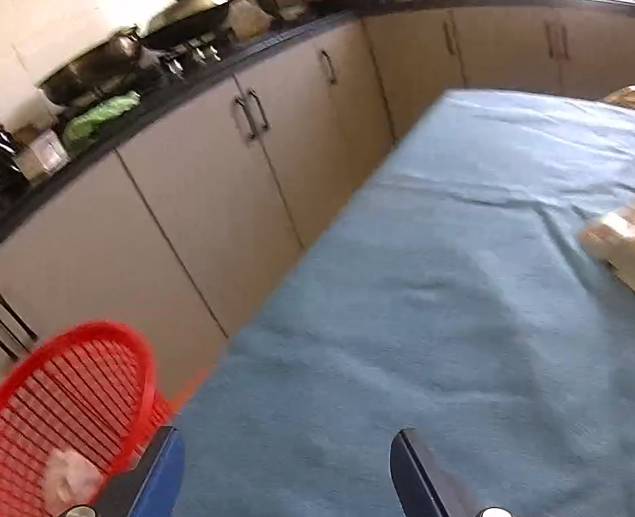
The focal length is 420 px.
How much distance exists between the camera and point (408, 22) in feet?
4.418

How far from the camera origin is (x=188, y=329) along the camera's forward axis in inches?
38.34

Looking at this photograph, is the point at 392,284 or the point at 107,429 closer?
the point at 392,284

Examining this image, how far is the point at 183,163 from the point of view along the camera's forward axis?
898mm

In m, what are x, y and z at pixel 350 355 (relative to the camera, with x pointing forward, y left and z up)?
(0.216, -0.018, -0.051)

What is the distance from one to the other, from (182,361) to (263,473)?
0.865 metres

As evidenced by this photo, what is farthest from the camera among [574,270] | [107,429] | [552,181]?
[107,429]

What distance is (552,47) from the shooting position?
1115 millimetres

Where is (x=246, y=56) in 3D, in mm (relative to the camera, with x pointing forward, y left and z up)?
(1001, 175, 541)

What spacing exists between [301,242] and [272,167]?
274 millimetres

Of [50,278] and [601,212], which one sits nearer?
[601,212]

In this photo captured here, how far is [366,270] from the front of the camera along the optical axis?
0.879 ft

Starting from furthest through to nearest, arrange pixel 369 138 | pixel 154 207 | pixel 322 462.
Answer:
pixel 369 138 > pixel 154 207 > pixel 322 462

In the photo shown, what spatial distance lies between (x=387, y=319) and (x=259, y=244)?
0.941 metres

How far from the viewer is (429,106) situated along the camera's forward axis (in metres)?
1.537

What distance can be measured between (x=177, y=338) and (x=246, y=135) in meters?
0.548

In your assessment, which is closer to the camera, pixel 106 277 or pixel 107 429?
pixel 107 429

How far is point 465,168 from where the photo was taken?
0.343 metres

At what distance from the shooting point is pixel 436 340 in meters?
0.209

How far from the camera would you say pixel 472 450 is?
0.157 meters

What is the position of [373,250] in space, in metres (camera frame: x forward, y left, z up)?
(0.282, -0.038, 0.006)

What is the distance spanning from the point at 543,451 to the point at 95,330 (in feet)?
1.060

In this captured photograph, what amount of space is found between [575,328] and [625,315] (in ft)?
0.120
